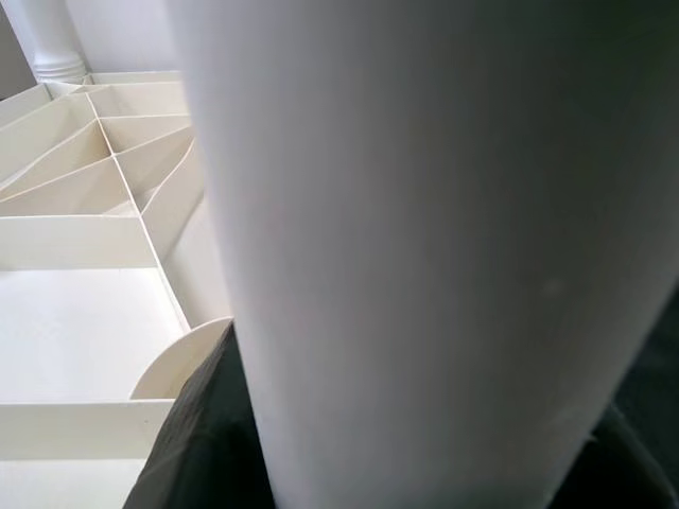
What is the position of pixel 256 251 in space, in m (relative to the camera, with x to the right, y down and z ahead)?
(-0.011, 0.000, 0.055)

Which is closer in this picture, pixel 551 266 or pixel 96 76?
pixel 551 266

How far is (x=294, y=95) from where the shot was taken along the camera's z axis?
43mm

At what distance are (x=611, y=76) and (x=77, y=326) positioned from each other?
10.68 inches

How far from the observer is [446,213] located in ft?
0.14

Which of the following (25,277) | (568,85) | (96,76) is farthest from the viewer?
(96,76)

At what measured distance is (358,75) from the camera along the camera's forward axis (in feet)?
0.13

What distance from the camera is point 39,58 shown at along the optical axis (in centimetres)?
45.6

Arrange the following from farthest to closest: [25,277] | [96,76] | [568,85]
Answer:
[96,76] → [25,277] → [568,85]

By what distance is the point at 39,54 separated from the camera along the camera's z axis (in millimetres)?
455

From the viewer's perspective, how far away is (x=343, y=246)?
4.8 centimetres

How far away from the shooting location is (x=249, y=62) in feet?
0.15

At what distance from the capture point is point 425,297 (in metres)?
0.05

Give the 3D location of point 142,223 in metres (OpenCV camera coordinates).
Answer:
(-0.124, -0.019, 0.271)

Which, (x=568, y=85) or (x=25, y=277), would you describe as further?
(x=25, y=277)

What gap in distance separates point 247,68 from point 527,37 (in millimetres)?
28

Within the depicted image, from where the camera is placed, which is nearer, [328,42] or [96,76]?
[328,42]

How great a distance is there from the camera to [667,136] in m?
0.04

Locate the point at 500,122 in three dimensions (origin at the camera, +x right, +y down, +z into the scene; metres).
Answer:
(0.015, -0.012, 0.039)

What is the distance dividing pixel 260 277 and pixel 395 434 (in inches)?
1.13

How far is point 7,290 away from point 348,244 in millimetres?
305
